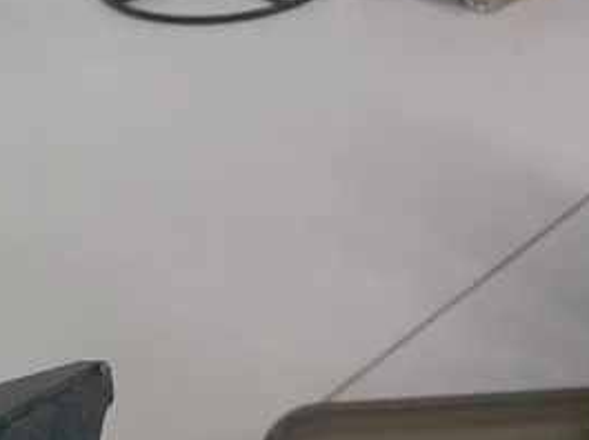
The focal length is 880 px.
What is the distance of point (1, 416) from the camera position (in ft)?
0.252

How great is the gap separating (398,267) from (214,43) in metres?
0.191

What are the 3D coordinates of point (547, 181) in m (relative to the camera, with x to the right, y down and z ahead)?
(0.091, -0.013, 0.315)

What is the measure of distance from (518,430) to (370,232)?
0.353 ft

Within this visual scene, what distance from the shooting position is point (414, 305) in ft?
0.862

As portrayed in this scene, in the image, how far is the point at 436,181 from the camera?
319 millimetres

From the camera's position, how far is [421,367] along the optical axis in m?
0.240

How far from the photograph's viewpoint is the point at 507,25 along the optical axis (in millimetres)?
425

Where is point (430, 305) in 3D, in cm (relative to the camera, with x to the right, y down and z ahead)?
(4.1, 2.6, 26.2)

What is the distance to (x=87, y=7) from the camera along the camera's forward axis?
0.469 m

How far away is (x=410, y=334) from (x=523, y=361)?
3.3cm

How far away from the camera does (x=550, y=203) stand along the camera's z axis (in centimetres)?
30.3

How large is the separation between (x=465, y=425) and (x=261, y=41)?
265mm

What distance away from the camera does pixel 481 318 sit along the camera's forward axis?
0.840ft

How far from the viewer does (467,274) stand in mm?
273

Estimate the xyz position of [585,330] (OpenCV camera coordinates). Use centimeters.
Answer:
(8.4, 3.2, 24.9)
